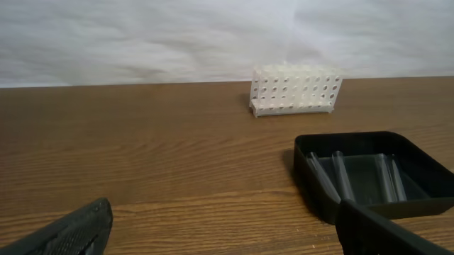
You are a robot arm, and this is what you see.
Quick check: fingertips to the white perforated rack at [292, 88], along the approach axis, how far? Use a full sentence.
Only counting the approach direction, the white perforated rack at [292, 88] is forward of the fingertip plane by 15 in.
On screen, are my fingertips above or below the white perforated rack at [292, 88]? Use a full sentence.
In the frame, the fingertips are below the white perforated rack at [292, 88].
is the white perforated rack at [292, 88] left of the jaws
No.
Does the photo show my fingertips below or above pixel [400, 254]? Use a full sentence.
In the photo, the fingertips are above pixel [400, 254].
